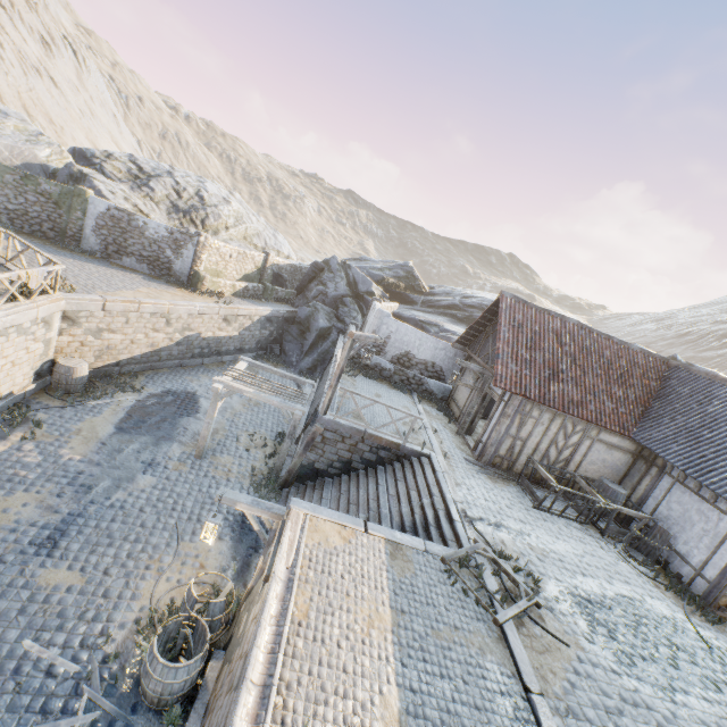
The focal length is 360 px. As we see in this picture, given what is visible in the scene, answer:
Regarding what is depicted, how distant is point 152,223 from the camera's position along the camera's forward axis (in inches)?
789

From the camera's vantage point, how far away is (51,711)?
5.88 metres

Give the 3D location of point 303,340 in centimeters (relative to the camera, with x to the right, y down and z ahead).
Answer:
(-417, -163, 2544)

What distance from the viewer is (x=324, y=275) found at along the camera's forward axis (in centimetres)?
2769

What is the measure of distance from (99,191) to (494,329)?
23.4m

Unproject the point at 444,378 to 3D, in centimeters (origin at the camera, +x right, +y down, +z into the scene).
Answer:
(420, 79, 1880)

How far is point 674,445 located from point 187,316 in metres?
20.4

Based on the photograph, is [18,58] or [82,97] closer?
[18,58]

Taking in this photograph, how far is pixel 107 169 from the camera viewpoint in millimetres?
25141

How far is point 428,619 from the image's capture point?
623 cm

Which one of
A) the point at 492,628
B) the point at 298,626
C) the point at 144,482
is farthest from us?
the point at 144,482

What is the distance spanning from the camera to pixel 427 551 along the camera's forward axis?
781 cm

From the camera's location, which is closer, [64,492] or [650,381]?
[64,492]

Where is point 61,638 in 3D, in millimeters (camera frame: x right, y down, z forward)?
(-5630, 5142, 6785)

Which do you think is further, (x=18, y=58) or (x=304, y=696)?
(x=18, y=58)

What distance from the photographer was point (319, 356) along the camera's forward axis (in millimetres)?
24875

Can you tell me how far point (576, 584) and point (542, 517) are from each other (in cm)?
262

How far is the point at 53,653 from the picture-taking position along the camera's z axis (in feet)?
21.5

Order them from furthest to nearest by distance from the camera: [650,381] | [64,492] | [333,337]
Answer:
[333,337], [650,381], [64,492]

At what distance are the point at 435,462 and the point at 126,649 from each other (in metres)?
8.78

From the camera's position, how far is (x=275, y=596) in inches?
217

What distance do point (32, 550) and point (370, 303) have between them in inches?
785

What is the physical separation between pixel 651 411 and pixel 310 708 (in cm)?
1457
